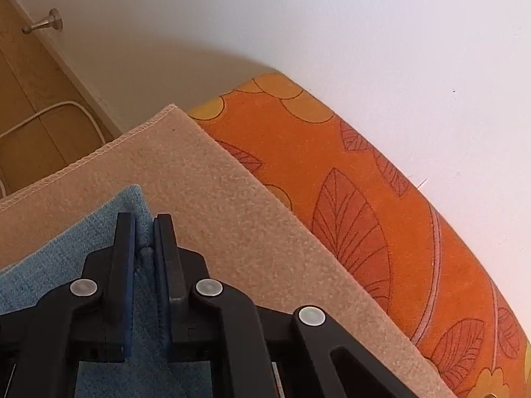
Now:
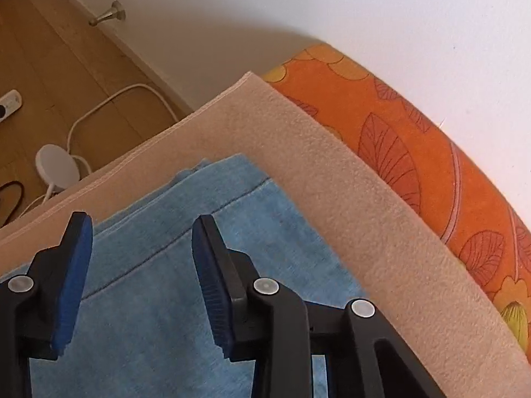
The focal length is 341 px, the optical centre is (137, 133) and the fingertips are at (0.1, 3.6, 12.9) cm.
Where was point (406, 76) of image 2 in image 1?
[383, 123]
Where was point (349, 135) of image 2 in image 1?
[302, 199]
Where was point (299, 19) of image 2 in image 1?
[259, 47]
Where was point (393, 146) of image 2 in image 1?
[359, 215]
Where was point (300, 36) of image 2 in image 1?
[253, 64]
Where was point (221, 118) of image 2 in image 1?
[125, 165]
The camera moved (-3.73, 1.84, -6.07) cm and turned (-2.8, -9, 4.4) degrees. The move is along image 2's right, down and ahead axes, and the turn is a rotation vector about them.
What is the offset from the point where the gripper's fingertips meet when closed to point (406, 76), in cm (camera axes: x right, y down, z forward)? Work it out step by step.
Same point in image 1: (383, 123)
Lens distortion: too large to triangulate
Depth by eye ≈ 20.1 cm
Right of the camera ≈ 21.0 cm
Down from the camera ≈ -4.4 cm
Offset = (right, down, depth) − fingertips = (21.0, -4.4, 20.1) − (0.1, 3.6, 12.9) = (20.9, -8.0, 7.2) cm
Between the fingers? no
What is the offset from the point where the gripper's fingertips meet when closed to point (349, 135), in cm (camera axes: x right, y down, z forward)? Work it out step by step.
Same point in image 1: (302, 199)
Lens distortion: too large to triangulate
Depth by eye ≈ 21.1 cm
Right of the camera ≈ 15.3 cm
Down from the camera ≈ 0.1 cm
Offset = (right, down, depth) − fingertips = (15.3, 0.1, 21.1) − (0.1, 3.6, 12.9) = (15.2, -3.5, 8.2) cm
Between the fingers? no
